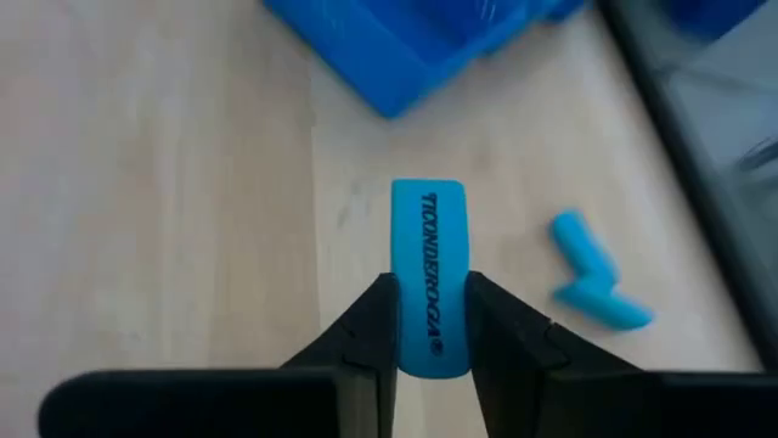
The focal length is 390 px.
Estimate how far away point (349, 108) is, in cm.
24.2
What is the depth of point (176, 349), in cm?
15.9
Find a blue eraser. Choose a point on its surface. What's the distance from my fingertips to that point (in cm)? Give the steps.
Where the fingertips would meet: at (429, 287), depth ≈ 10.9 cm
Blue eraser: at (430, 247), depth ≈ 10.4 cm
Forward = object depth - fingertip depth = 10.4 - 10.9 = -0.5 cm
Right of the fingertips ≈ 0.0 cm
Down from the fingertips ≈ -1.1 cm
Total distance = sqrt(forward^2 + right^2 + down^2) = sqrt((-0.5)^2 + 0.0^2 + (-1.1)^2) = 1.2 cm
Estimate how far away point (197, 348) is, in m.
0.162
